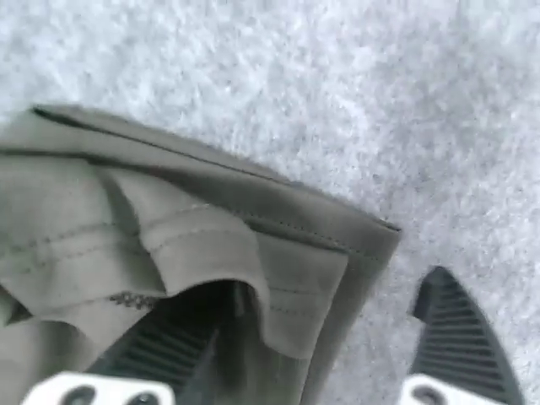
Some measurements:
Out of the spot at pixel (214, 102) and the spot at pixel (526, 383), which one is the farther away? Answer in a sentence.
=> When the spot at pixel (214, 102) and the spot at pixel (526, 383) are compared by camera distance, the farther is the spot at pixel (526, 383).
Which is the far one, the spot at pixel (281, 229) or the spot at pixel (251, 67)? Answer in a sentence.
=> Between the spot at pixel (281, 229) and the spot at pixel (251, 67), the greater distance from the camera belongs to the spot at pixel (281, 229).
Determine the distance from the spot at pixel (251, 67) to the spot at pixel (526, 383). [inches] Answer in a sentence.
=> The estimated distance from the spot at pixel (526, 383) to the spot at pixel (251, 67) is 6.7 inches.
Report the depth value at the spot at pixel (89, 255). [inches] Answer in a sentence.
=> The spot at pixel (89, 255) sits 4.4 inches from the camera.
